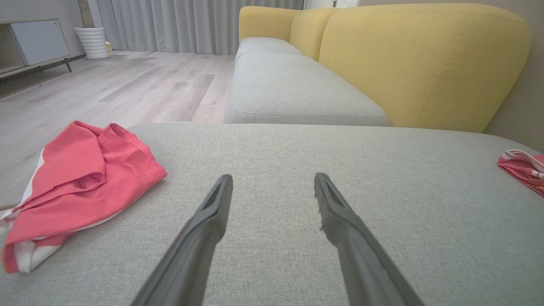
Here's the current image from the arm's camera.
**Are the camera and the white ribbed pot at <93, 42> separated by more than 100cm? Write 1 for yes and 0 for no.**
1

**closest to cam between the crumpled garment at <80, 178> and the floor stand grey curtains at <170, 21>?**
The crumpled garment.

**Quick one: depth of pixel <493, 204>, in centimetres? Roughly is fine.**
~29cm.

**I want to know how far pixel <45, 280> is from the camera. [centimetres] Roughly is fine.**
~18cm.

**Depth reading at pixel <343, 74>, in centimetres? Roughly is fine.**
~113cm.

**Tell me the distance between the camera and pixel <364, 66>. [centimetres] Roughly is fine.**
~93cm.

